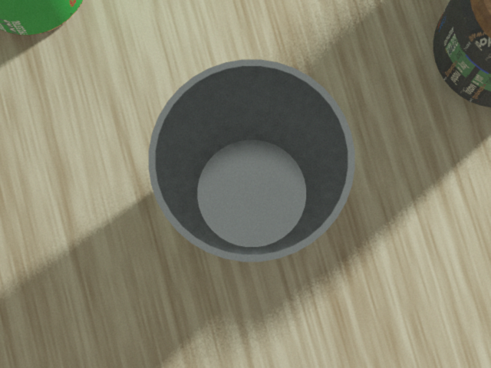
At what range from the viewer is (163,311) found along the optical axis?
1.719 feet

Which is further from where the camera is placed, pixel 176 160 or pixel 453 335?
pixel 453 335

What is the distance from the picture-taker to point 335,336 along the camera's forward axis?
1.710 feet

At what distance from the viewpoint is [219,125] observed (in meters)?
0.505

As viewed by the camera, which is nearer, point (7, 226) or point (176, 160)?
point (176, 160)

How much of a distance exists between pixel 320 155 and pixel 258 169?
0.174ft

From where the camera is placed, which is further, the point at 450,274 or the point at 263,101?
the point at 450,274

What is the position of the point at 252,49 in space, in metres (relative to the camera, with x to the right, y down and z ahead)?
(0.004, -0.073, 0.548)

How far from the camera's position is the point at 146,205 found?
534 mm

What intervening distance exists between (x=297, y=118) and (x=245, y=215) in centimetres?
6.8

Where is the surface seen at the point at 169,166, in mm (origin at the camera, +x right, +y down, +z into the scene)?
(-35, -8, 467)

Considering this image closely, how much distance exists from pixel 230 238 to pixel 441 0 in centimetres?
17.4

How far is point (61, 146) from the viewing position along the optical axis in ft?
1.770

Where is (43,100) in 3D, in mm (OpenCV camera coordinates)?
(-109, -45, 544)

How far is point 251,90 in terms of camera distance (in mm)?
473

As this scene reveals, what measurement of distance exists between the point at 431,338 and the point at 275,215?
0.102 meters

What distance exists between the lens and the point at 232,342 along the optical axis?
52.1 cm

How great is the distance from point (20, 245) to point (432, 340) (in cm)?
22.0

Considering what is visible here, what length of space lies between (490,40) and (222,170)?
154 mm

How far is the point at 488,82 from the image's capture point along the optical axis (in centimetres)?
49.8

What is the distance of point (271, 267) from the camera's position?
1.731 feet
